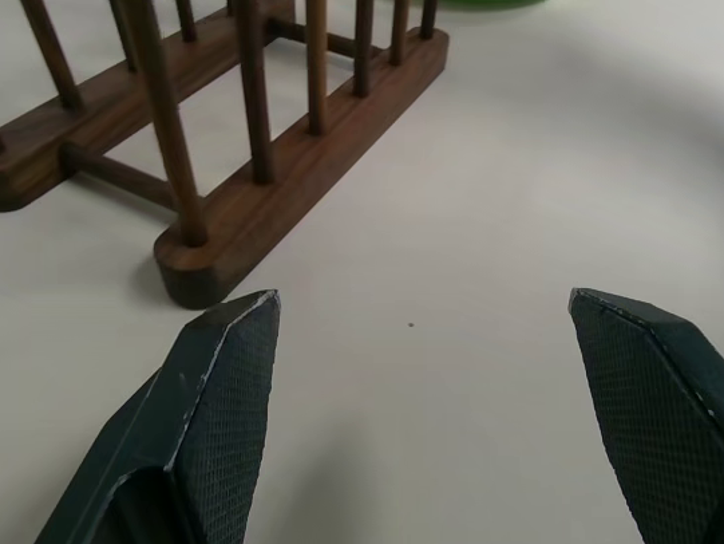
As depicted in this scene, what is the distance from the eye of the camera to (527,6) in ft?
1.15

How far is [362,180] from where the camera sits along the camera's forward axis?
22.4cm

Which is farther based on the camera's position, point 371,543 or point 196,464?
point 371,543

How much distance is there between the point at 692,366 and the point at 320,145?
0.17 meters

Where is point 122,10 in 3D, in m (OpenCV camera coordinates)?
(-0.054, -0.059, 0.117)

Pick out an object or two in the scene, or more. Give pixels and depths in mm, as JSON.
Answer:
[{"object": "rack", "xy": [285, 193], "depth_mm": 195}]

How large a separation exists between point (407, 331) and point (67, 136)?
0.16m

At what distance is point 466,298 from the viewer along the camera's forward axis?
17.9 centimetres

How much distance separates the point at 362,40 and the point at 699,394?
19.2 cm

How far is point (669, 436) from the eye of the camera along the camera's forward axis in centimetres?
6.9

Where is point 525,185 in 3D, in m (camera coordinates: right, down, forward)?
(0.070, -0.037, 0.222)

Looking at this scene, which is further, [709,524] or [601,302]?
[601,302]

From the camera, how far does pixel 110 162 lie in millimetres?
204

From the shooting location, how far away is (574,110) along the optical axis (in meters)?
0.26

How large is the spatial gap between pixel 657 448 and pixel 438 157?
0.18m

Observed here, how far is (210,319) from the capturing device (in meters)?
0.08

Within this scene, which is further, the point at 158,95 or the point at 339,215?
the point at 339,215

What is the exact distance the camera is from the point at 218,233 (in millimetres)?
176
